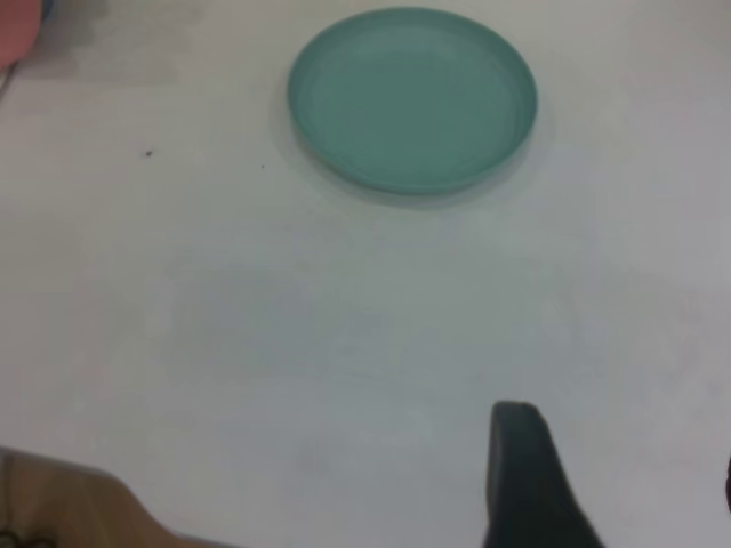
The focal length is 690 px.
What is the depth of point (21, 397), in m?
0.455
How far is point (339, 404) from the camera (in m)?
0.453
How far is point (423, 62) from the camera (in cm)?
60.4
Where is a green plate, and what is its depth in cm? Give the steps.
Pixel: (412, 99)
Endpoints: (289, 101), (536, 101)
Span in the image = 536 - 289 = 247 px
Actual span ≈ 20.2 cm
Distance = focal length · actual span / span in the image = 690 · 20.2 / 247 = 56.4 cm
